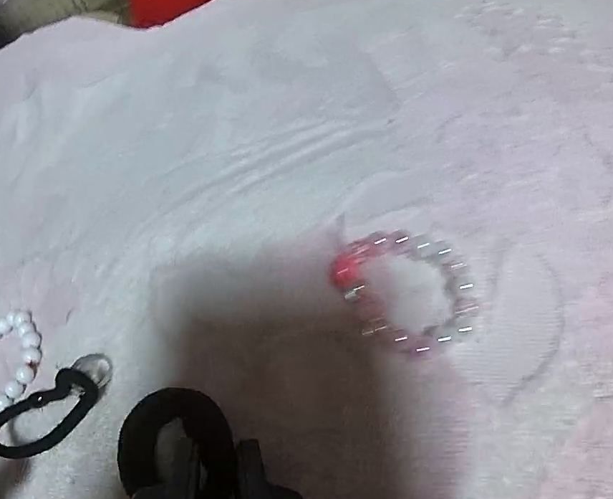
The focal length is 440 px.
camera to pixel x=518, y=160 distance pls
a. 4 in
b. 7 in
Answer: b
Pixel x=307, y=296 and pixel x=387, y=118: which of them is farther from the lens?
a. pixel x=387, y=118
b. pixel x=307, y=296
Answer: a
How much distance separates the camera from pixel x=88, y=127?
a. 6 in
b. 13 in
c. 3 in
Answer: b
Please report the distance between the lens and pixel x=210, y=321.
a. 6 in
b. 3 in
Answer: a
Identify the one closer to the camera: pixel x=475, y=99 or pixel x=293, y=368.
a. pixel x=293, y=368
b. pixel x=475, y=99
Answer: a
Pixel x=307, y=296 from pixel x=475, y=99, distance?
a. 6 in
b. 1 in
c. 3 in
Answer: a
Using depth, how far is pixel x=387, y=118 from pixel x=293, y=368?
a. 8 in
b. 5 in
c. 4 in
d. 3 in
Answer: b
